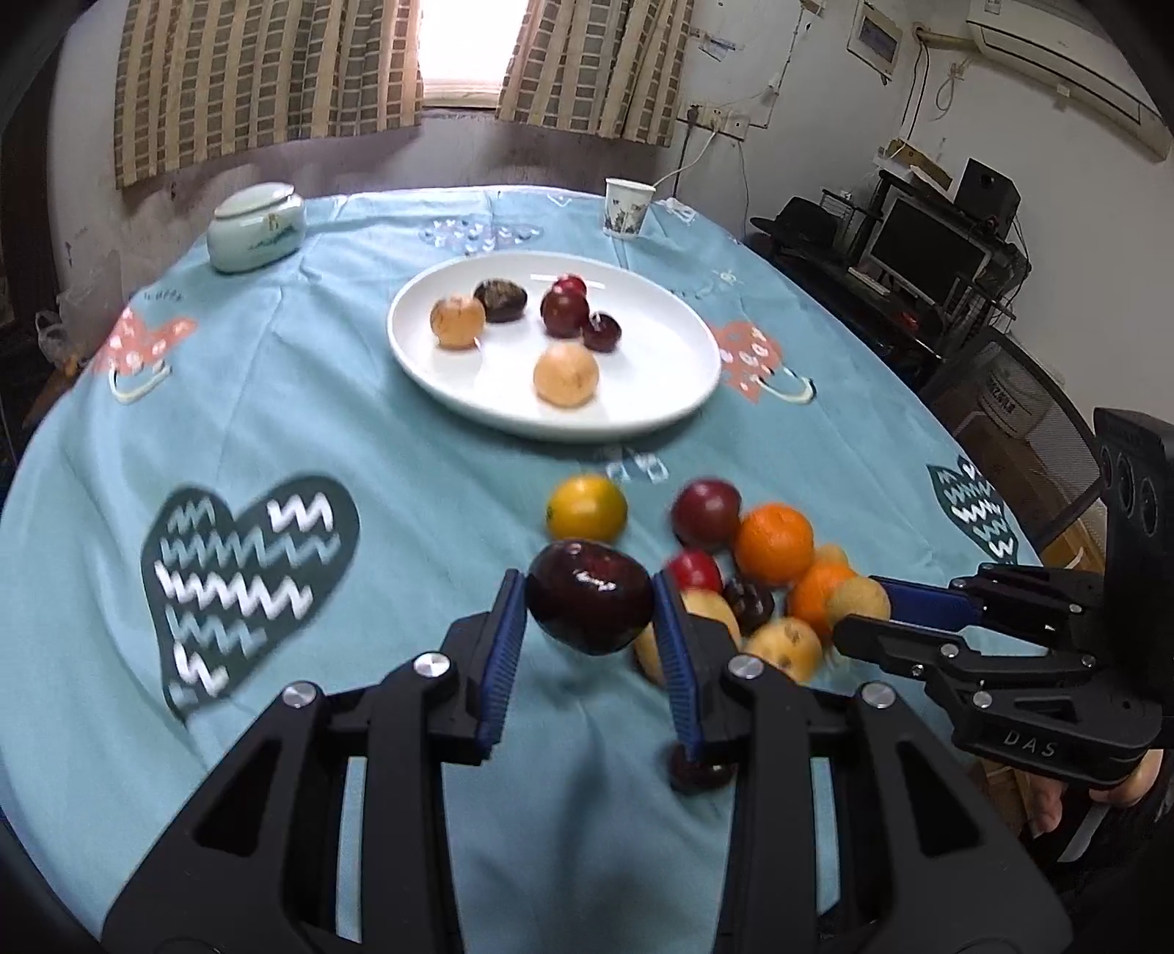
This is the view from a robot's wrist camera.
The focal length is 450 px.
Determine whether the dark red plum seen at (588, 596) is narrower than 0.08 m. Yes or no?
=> Yes.
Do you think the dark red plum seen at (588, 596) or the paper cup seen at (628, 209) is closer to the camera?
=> The dark red plum.
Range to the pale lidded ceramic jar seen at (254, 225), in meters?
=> About 0.348 m.
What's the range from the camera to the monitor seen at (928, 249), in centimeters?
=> About 104.0 cm.
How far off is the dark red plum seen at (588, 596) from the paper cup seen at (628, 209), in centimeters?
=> About 60.0 cm.
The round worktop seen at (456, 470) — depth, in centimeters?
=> About 24.9 cm.
